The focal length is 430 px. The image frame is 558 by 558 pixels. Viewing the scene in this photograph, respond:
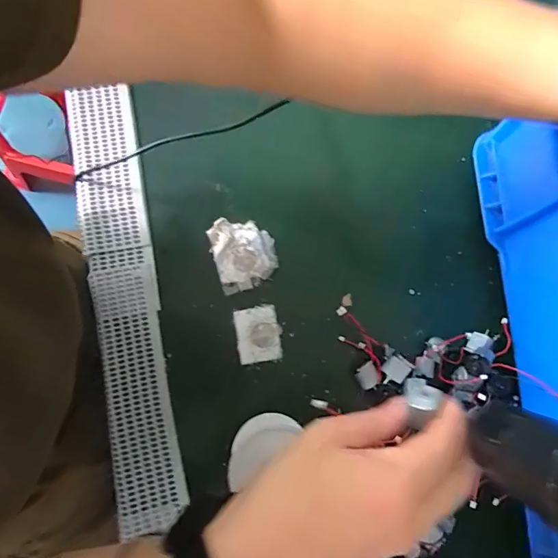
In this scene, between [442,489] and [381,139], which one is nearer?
[442,489]

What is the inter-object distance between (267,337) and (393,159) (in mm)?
208

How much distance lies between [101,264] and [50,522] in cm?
22.8

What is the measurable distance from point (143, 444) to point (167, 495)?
4.4cm

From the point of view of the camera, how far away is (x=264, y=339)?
1.222 ft

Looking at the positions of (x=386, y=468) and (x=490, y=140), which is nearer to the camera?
(x=386, y=468)

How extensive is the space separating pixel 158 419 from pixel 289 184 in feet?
0.846

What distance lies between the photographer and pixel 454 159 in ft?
1.322

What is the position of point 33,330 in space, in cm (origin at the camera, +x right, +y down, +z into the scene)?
(-14.3, 3.0, 25.2)

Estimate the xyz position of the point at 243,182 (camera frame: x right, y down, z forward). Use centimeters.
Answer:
(-3.8, -10.2, 45.6)

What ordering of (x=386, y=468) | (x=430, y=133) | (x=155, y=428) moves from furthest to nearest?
(x=430, y=133) > (x=155, y=428) > (x=386, y=468)

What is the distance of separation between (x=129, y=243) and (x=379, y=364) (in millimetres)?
238

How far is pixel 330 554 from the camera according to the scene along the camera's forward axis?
0.189m

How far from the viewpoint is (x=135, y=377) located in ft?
1.187

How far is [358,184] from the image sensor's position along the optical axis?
17.05 inches

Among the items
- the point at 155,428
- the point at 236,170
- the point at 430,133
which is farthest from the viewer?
the point at 236,170

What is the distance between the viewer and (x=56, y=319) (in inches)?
10.55

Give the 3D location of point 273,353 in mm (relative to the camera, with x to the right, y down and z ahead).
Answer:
(-5, 64, 373)

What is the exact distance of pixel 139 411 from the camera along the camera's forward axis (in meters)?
0.355

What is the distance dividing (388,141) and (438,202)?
0.249 ft

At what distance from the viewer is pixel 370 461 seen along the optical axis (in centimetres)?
19.4

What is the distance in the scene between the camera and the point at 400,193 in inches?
16.77

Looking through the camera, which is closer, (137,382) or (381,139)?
(137,382)
